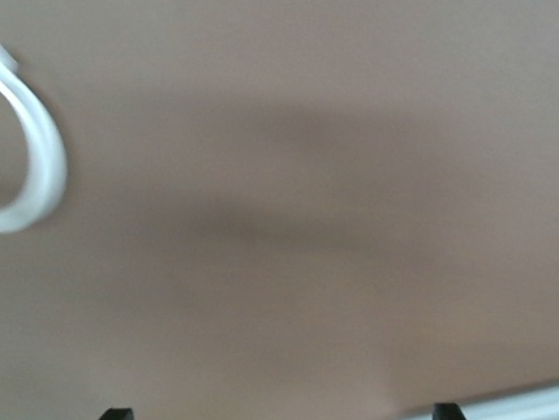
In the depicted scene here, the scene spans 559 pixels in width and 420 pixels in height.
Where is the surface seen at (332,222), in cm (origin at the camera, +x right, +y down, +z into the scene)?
(4.8, 1.1, 44.4)

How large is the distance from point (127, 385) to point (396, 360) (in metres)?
0.305

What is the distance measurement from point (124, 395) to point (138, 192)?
0.248 metres

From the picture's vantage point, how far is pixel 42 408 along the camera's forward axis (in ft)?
2.043

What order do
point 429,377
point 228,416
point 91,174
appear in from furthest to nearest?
point 228,416
point 91,174
point 429,377

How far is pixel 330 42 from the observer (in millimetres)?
398

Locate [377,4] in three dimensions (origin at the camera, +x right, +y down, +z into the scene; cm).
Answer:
(7.4, -15.5, 38.0)

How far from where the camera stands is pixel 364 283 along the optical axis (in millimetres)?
453

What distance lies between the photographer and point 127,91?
46.2cm

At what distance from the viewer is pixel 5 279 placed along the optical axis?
57.3 cm

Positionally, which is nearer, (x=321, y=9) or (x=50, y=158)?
(x=321, y=9)

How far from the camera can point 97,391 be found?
589 mm

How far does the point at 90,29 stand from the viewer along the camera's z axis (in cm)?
45.4

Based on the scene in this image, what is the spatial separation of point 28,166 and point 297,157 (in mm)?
275

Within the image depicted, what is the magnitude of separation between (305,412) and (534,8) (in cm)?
42.1

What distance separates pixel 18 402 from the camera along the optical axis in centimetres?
63.1

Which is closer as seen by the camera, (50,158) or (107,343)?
(50,158)

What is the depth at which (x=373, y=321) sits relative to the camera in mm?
462

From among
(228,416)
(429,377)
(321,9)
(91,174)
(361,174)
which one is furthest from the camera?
(228,416)

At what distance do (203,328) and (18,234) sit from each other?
219mm

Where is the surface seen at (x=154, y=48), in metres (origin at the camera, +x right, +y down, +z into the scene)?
(-0.105, -0.137, 0.442)

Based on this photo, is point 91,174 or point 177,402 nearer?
point 91,174

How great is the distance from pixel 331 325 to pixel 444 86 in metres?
0.238
